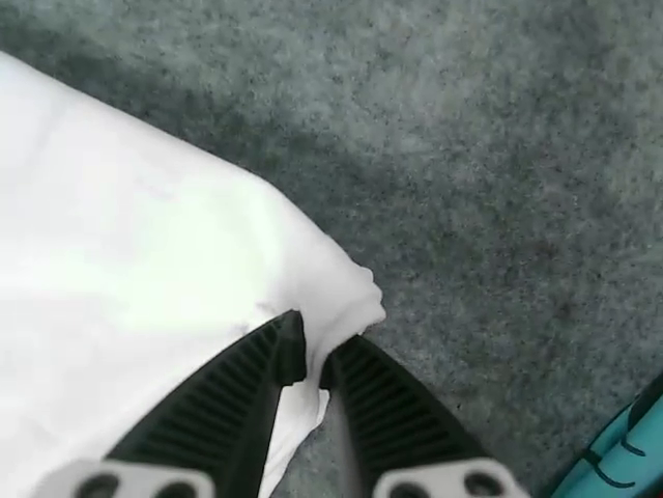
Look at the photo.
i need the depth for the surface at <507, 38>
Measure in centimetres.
Depth: 15.9 centimetres.
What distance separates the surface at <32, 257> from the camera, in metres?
The depth is 0.138 metres.
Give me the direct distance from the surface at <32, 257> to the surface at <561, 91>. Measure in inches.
The distance is about 7.1 inches.
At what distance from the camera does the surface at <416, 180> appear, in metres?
Around 0.163 metres.
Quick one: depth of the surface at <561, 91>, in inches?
Estimated at 6.4 inches.
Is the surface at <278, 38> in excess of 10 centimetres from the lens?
yep
